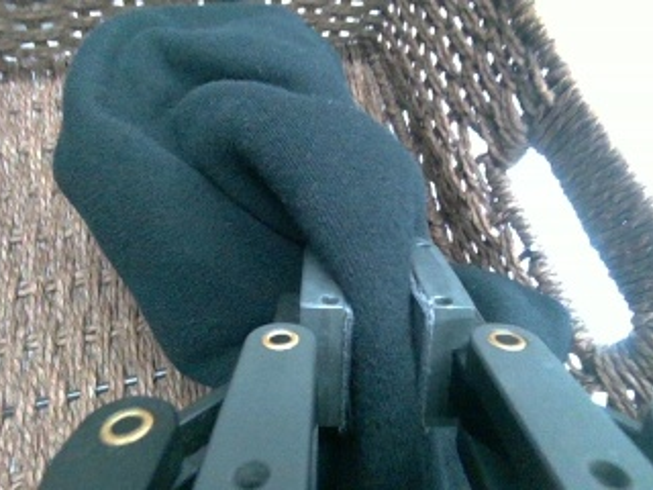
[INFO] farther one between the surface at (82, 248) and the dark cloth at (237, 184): surface at (82, 248)
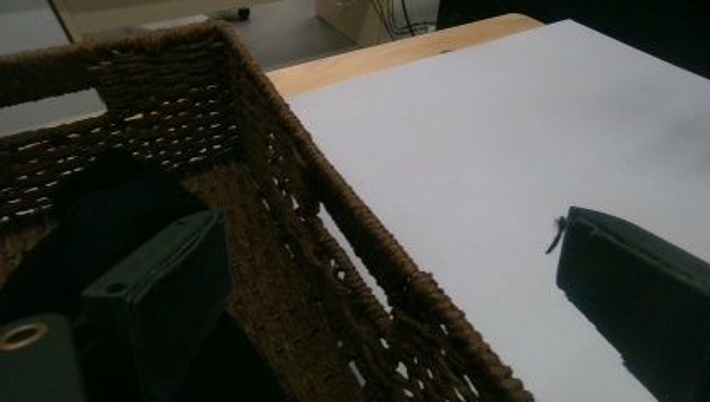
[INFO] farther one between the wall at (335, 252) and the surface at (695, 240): surface at (695, 240)
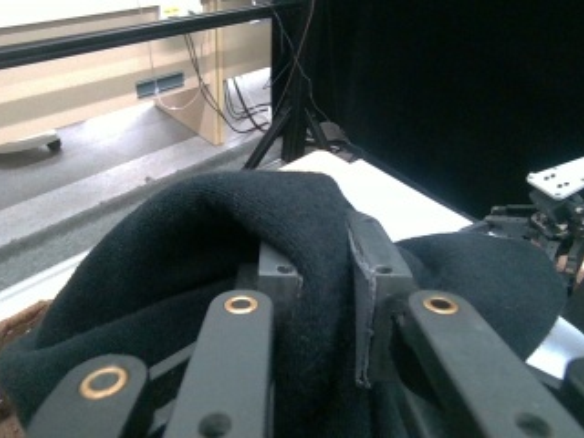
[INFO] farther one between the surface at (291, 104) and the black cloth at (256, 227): surface at (291, 104)
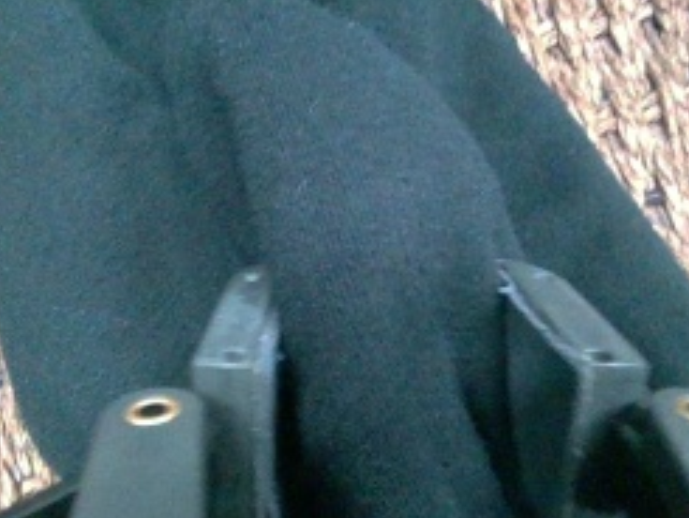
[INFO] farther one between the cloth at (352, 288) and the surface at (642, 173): surface at (642, 173)
